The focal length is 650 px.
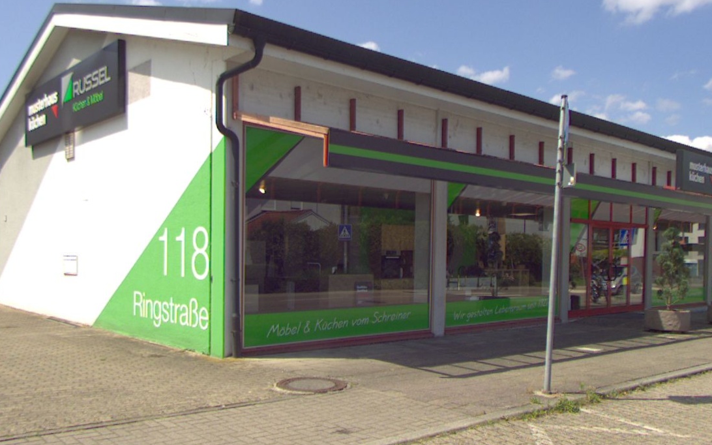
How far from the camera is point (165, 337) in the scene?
9909 millimetres

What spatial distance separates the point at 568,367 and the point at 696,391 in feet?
4.59

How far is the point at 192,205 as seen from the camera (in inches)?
369

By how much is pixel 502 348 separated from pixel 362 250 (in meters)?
4.62

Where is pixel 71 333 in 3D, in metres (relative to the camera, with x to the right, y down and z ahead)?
(-5.01, 1.88, 11.01)

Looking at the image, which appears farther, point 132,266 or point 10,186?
point 10,186

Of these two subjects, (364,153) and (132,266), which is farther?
(132,266)

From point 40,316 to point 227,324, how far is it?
731 cm

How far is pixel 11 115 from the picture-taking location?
53.0 ft

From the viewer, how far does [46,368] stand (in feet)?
24.3

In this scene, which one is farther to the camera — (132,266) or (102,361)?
(132,266)

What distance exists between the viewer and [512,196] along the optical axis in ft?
44.7

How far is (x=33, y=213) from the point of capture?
1485cm

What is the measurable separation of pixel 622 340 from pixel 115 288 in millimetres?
8996

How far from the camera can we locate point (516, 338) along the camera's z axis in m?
11.4

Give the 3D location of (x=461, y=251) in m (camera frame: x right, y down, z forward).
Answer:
(2.61, 0.71, 16.38)

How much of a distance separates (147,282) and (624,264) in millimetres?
13455

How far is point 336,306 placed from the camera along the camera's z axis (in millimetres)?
10279

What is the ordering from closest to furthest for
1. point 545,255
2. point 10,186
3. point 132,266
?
1. point 132,266
2. point 545,255
3. point 10,186

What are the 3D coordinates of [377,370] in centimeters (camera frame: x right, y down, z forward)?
(25, 170, 764)

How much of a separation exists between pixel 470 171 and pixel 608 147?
337 inches

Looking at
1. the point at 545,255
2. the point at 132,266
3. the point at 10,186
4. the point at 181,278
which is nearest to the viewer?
the point at 181,278

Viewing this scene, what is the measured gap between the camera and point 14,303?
52.4ft
